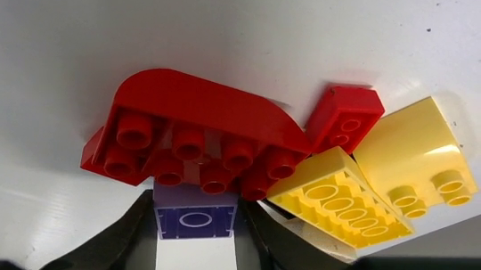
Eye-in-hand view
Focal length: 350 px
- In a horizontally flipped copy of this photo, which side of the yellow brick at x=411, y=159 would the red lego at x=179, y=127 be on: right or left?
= right
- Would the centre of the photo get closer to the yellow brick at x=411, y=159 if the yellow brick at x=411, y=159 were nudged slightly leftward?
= yes
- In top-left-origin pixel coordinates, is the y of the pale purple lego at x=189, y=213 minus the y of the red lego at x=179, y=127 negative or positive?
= positive
